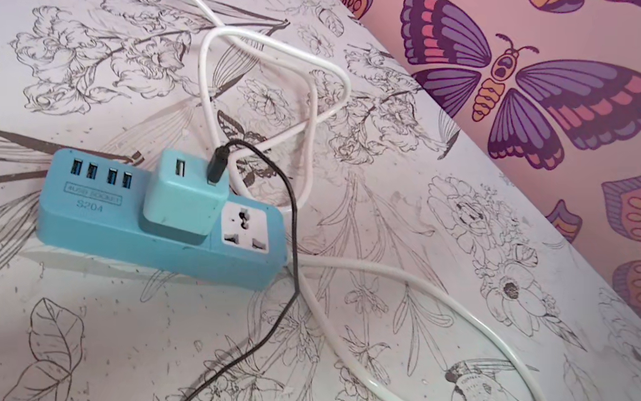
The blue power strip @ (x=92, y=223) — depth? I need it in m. About 0.216m
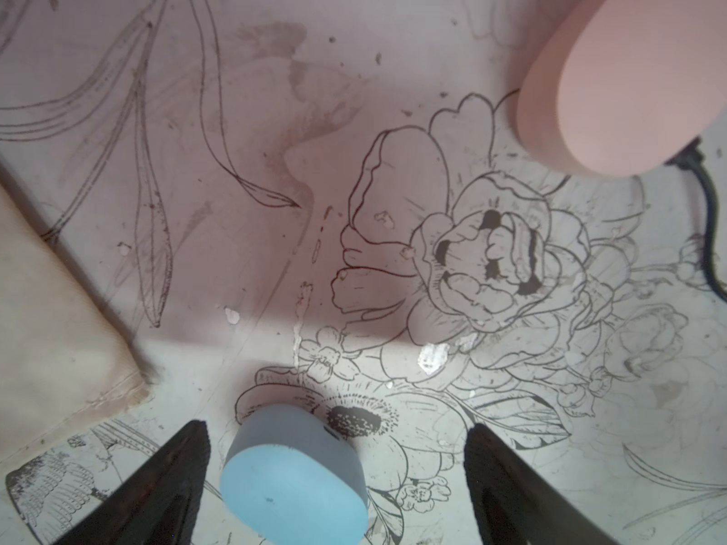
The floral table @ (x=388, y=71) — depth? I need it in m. About 0.095m
